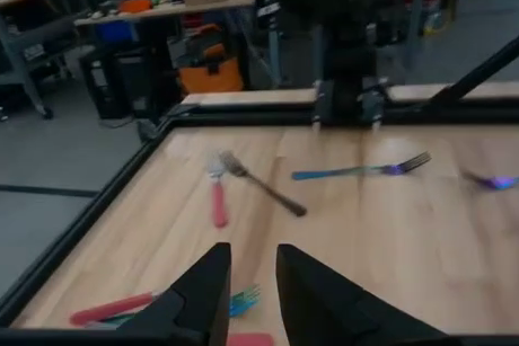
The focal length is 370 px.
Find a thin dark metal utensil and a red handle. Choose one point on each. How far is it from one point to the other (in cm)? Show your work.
Thin dark metal utensil: pixel (236, 168), depth ≈ 62.9 cm
Red handle: pixel (97, 313), depth ≈ 40.7 cm
Difference in the image plane ≈ 24.3 cm
Depth difference = 62.9 - 40.7 = 22.2 cm
Straight-line distance = √(difference in the image plane² + depth difference²) = √(24.3² + 22.2²) = 32.9 cm
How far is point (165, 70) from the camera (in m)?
2.985
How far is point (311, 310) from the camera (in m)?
0.078
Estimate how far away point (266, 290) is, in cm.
41.8
